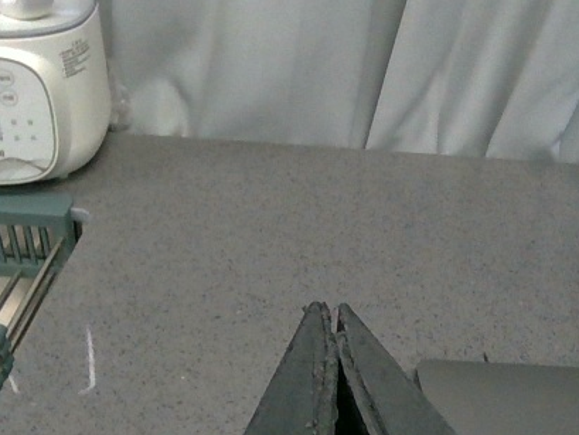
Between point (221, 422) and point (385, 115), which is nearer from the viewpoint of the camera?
point (221, 422)

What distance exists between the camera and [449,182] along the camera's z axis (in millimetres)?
690

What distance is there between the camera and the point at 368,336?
0.086 metres

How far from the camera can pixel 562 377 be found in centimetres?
42.6

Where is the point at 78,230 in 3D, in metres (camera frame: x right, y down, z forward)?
(-0.225, 0.014, 0.595)

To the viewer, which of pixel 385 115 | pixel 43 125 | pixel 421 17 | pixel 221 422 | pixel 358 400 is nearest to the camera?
pixel 358 400

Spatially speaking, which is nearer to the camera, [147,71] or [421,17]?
[421,17]

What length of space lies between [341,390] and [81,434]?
1.091 feet

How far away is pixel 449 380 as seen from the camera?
0.411m

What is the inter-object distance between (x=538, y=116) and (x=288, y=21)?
0.333m

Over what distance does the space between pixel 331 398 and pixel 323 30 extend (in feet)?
2.063

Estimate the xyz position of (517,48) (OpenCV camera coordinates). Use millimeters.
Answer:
(271, -200, 676)

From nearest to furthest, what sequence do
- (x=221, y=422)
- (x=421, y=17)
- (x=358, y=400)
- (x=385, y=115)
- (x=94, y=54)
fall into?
(x=358, y=400) → (x=221, y=422) → (x=94, y=54) → (x=421, y=17) → (x=385, y=115)

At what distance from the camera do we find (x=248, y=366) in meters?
0.420

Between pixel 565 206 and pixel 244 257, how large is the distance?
0.388 metres

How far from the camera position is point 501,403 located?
399 mm

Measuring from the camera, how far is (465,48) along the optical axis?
0.687 m

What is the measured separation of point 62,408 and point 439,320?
11.78 inches

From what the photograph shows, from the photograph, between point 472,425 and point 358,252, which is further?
point 358,252

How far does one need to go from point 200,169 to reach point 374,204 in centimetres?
20.9

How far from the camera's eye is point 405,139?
2.444 ft

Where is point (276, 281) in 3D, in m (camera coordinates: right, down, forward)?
(-0.012, 0.057, 0.506)

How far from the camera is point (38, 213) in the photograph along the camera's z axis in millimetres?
567
